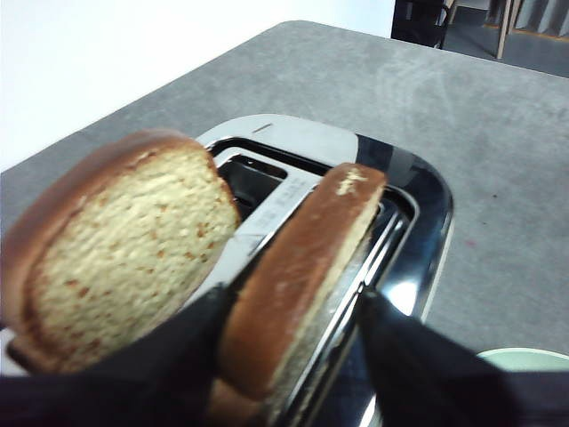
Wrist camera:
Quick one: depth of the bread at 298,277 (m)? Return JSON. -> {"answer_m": 0.115}
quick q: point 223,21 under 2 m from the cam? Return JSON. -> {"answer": true}
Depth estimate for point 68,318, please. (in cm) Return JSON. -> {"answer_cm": 14.3}
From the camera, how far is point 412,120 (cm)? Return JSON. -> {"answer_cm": 60.0}
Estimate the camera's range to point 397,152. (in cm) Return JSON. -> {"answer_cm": 23.3}
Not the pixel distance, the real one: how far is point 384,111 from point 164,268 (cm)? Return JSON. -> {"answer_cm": 51.9}
